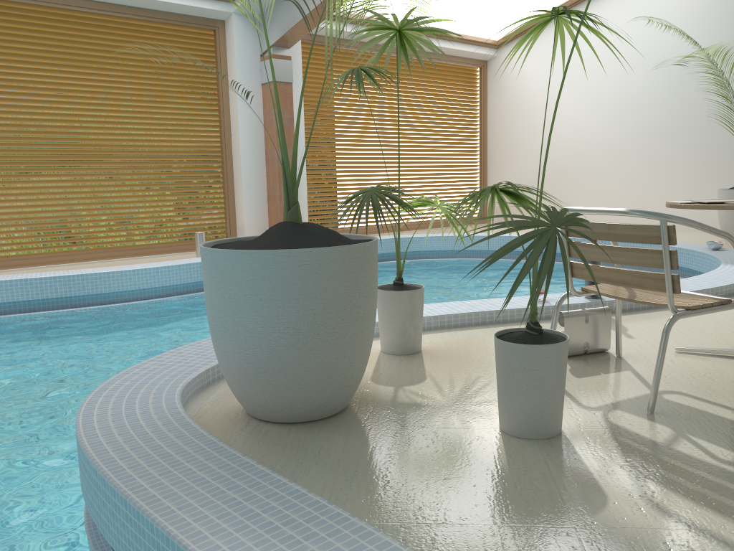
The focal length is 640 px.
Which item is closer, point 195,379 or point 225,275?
point 225,275

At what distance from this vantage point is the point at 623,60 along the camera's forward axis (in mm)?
9787

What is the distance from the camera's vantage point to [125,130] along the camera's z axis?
7988 millimetres

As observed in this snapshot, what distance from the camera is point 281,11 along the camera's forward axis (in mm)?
8026

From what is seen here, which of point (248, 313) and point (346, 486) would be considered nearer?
point (346, 486)

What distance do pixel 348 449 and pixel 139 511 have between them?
708 mm

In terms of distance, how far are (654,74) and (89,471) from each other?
980 centimetres

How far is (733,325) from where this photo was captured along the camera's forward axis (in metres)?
3.58

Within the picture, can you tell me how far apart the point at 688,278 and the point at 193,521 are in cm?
431

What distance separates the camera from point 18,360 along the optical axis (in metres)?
4.23

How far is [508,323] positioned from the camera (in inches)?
148

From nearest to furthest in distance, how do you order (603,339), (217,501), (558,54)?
(217,501) < (603,339) < (558,54)

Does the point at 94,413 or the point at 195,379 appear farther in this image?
the point at 195,379

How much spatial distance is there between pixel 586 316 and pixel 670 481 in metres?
1.38

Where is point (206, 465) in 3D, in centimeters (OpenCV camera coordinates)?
(-45, 53, 178)

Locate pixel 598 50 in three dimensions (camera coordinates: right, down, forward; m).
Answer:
(3.67, -3.57, 10.09)

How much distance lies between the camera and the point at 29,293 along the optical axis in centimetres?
577

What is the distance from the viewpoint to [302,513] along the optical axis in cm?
151

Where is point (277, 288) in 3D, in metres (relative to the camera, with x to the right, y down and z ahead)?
(-0.29, 0.04, 2.08)

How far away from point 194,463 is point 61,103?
6.94 m

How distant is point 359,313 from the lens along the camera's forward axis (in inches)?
87.8

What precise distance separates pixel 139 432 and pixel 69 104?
21.8 ft

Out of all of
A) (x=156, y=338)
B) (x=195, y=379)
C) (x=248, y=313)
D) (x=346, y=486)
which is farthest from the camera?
(x=156, y=338)
